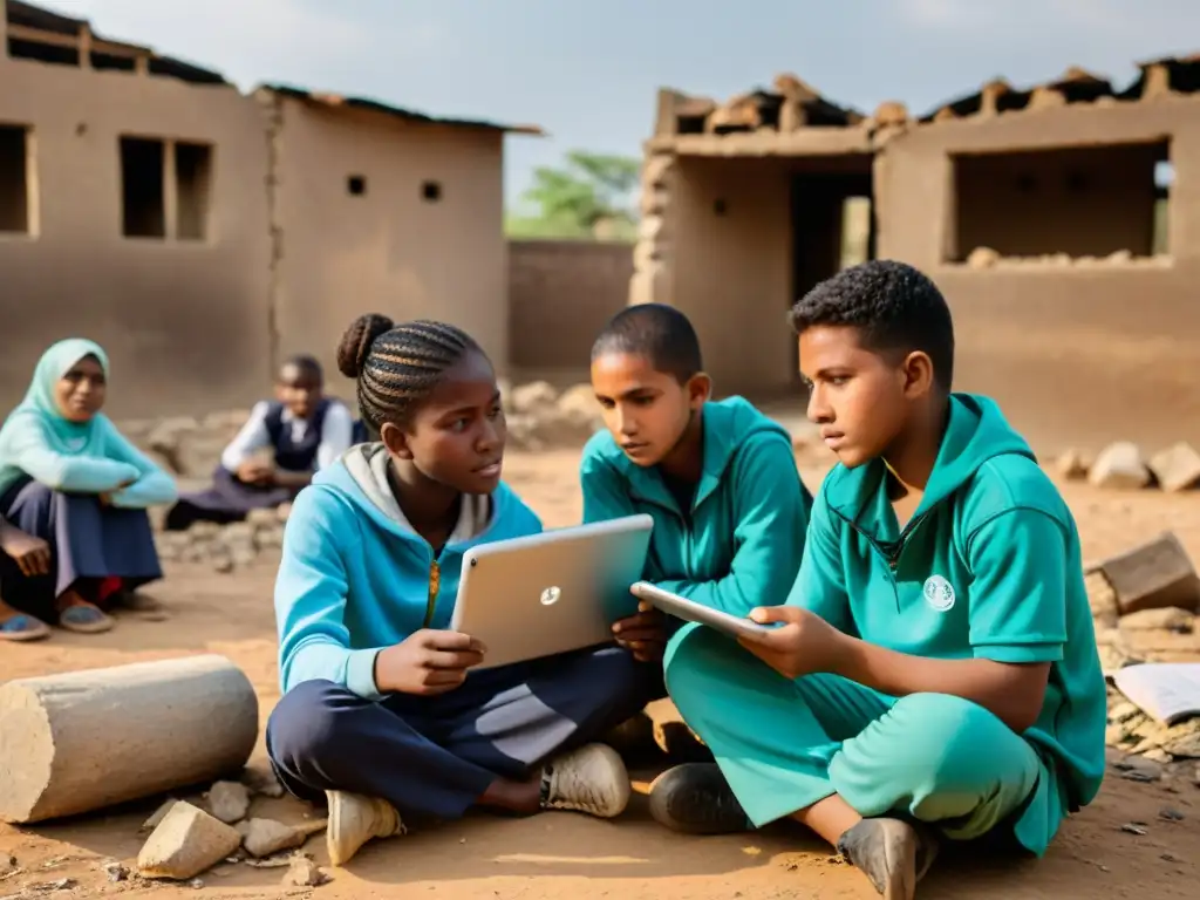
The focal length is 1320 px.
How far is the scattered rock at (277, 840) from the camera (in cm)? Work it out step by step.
Endpoints: (243, 845), (326, 822)
Actual size ≈ 20.0 cm
Size in the image = √((326 - 243)² + (845 - 822)²) = 86 px
Distance = focal length × actual size / size in the image = 1320 × 20.0 / 86 = 307.0 cm
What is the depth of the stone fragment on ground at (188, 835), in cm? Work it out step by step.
Endpoints: (190, 803), (148, 877)
Actual size ≈ 18.9 cm
Size in the image = √((190 - 148)² + (877 - 803)²) = 85 px
Distance = focal length × actual size / size in the image = 1320 × 18.9 / 85 = 293.5 cm
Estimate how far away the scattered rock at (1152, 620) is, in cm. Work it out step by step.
Endpoints: (1119, 618), (1194, 622)
Actual size ≈ 29.5 cm
Size in the image = √((1194 - 1119)² + (622 - 618)²) = 75 px
Distance = focal length × actual size / size in the image = 1320 × 29.5 / 75 = 519.2 cm
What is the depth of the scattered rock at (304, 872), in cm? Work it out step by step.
Endpoints: (284, 877), (329, 877)
Actual size ≈ 9.7 cm
Size in the image = 329 - 284 = 45 px
Distance = focal length × actual size / size in the image = 1320 × 9.7 / 45 = 284.5 cm
